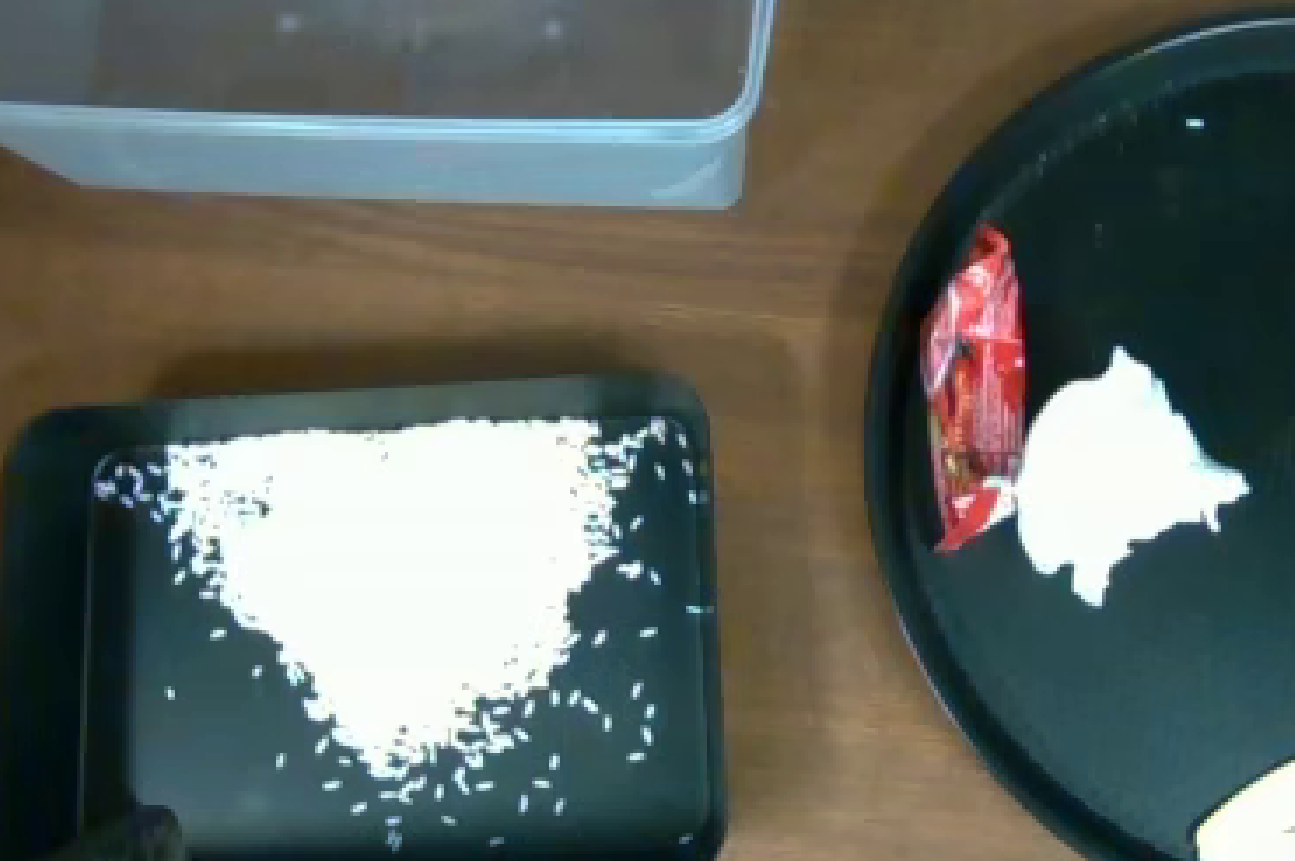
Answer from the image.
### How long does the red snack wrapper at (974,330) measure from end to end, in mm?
103

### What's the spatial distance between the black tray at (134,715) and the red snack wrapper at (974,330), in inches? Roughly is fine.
14

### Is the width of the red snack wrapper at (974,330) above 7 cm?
no

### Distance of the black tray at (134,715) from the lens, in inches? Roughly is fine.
17

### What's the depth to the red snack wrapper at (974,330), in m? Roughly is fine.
0.42

